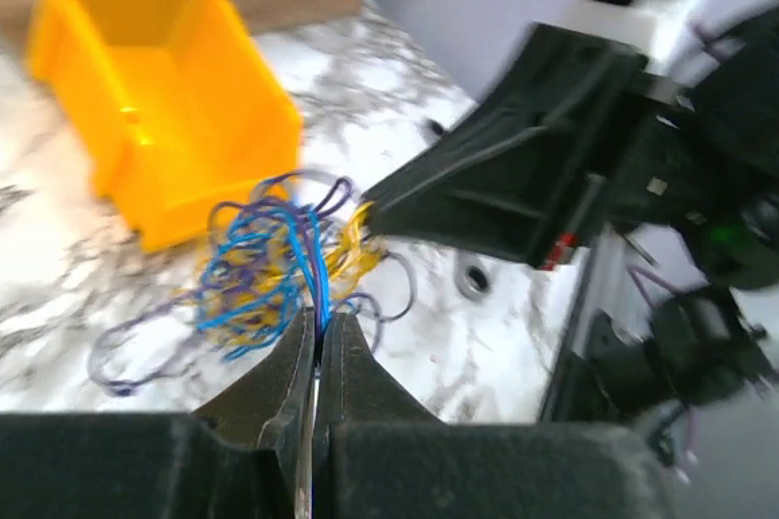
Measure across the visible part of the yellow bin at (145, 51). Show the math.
Physical size: about 12.9 cm
Opposite edges: (68, 113), (234, 11)
Apparent size = sqrt((234 - 68)^2 + (113 - 11)^2) = 195 px
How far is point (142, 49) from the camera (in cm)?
40.1
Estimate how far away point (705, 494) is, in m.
0.518
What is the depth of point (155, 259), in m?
0.333
